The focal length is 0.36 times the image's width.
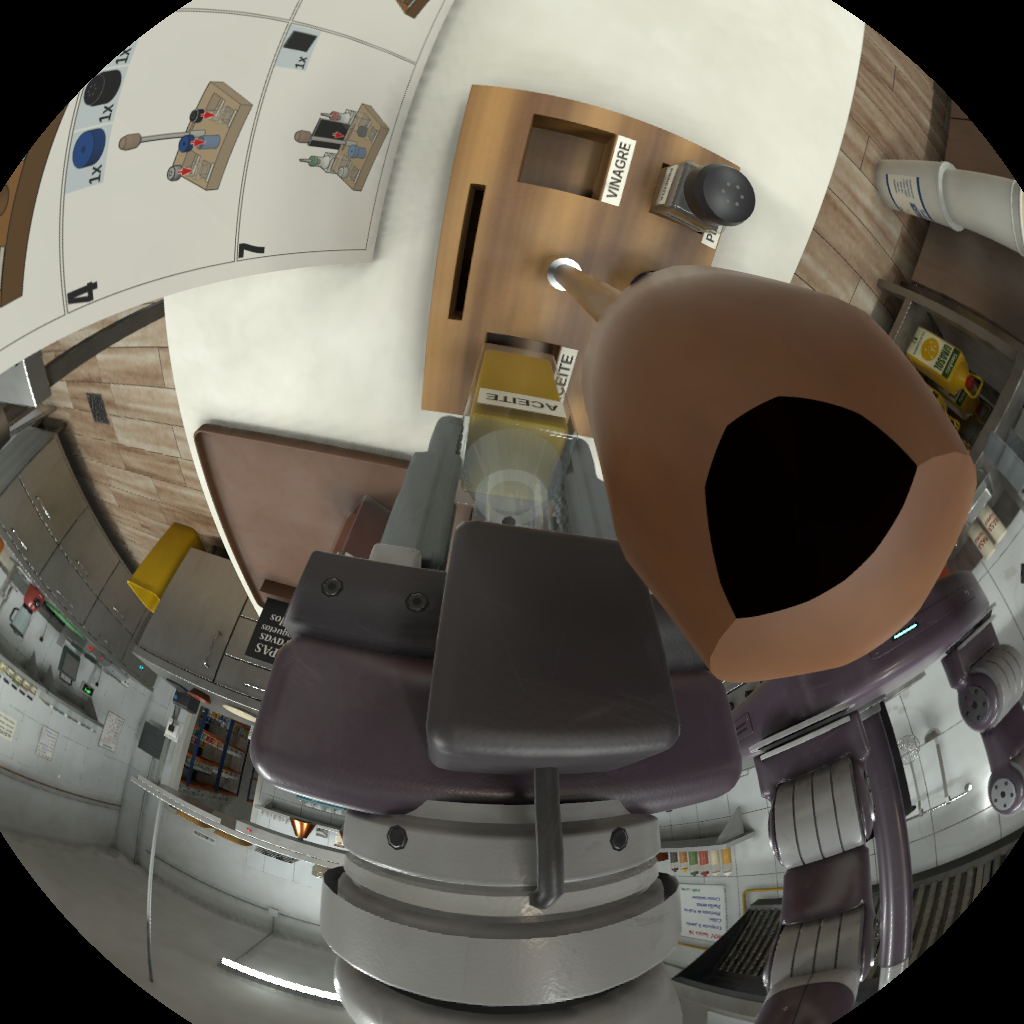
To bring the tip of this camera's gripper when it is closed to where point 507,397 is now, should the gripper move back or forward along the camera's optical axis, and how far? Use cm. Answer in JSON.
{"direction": "back", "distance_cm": 2.1}

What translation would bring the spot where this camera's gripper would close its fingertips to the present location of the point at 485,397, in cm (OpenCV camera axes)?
(-0.9, -1.8, -2.4)

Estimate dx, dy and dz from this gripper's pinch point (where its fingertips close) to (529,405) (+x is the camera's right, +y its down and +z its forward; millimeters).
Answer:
(8, -15, -23)

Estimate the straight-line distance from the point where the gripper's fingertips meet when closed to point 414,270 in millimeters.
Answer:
150

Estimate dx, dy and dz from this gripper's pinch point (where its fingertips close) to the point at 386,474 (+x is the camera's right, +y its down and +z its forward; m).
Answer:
(-0.108, -0.007, 0.147)

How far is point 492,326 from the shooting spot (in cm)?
19.3

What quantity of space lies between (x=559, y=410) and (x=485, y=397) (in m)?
0.029

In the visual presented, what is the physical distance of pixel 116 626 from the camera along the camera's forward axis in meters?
1.568

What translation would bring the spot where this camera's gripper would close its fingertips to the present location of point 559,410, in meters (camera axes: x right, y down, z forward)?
(0.019, -0.014, -0.021)

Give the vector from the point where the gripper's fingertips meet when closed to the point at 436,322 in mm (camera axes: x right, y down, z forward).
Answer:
(-43, -85, 34)

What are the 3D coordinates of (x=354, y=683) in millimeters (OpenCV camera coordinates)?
(-26, 29, 52)

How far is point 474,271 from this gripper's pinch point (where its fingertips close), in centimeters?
11.0

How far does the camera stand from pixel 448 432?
0.132 metres

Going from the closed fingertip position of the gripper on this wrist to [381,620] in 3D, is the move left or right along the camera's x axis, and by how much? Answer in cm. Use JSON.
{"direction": "left", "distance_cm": 2.3}

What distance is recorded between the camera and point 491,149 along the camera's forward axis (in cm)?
12.0

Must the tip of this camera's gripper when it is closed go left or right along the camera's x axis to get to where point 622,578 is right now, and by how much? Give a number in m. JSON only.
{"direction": "right", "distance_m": 0.018}

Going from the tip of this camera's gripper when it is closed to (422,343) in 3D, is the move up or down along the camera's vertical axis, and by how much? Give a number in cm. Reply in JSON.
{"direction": "up", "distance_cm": 9.2}

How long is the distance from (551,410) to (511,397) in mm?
16

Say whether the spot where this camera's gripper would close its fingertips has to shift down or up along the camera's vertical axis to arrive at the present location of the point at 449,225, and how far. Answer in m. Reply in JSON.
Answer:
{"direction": "up", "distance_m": 0.128}
